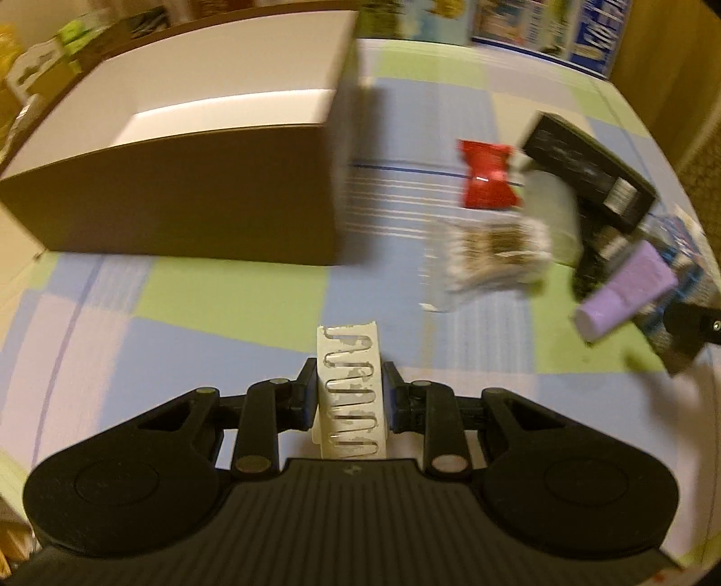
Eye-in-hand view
(1) Is the spot at pixel (431, 310) less than 100 millimeters out from the lens?
(a) No (b) Yes
Solution: a
(2) Depth to the spot at pixel (95, 109), please.
(a) 291 millimeters (b) 611 millimeters
Solution: a
(3) Which is at a greater distance from the camera, the spot at pixel (402, 236) or the spot at pixel (216, 145)?
(a) the spot at pixel (402, 236) (b) the spot at pixel (216, 145)
Solution: a
(4) From the camera, how far is the spot at pixel (613, 266)?
(a) 802 millimeters (b) 107 millimeters (c) 210 millimeters (d) 410 millimeters
Solution: c
(5) Can you measure the spot at pixel (431, 310) to the spot at pixel (613, 266)?
(a) 710 millimeters (b) 160 millimeters (c) 337 millimeters
Solution: b
(6) How much distance separates the camera from the spot at pixel (572, 165)?
(a) 350 millimeters (b) 225 millimeters
Solution: b
(7) Guess how far the spot at pixel (347, 258) is from the lens.
(a) 495 millimeters (b) 238 millimeters (c) 114 millimeters
Solution: b
(8) Between the spot at pixel (95, 109) and the spot at pixel (347, 258), what's the distance?
(a) 389 millimeters (b) 238 millimeters
Solution: a
